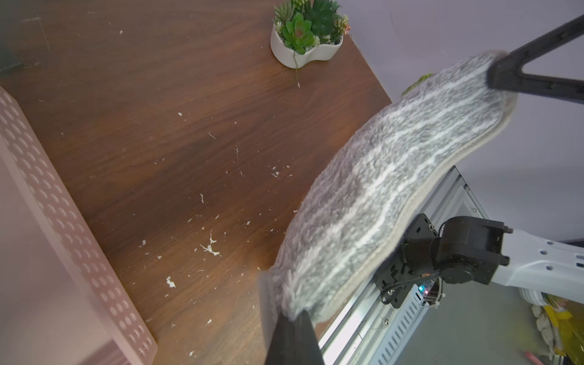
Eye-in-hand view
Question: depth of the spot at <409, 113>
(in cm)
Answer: 12.8 cm

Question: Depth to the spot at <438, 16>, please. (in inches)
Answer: 17.3 in

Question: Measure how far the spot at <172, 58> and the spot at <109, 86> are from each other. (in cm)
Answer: 10.3 cm

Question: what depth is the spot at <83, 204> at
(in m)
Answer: 0.239 m

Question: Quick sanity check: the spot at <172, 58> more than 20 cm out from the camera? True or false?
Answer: True

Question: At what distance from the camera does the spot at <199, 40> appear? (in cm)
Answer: 37.5 cm

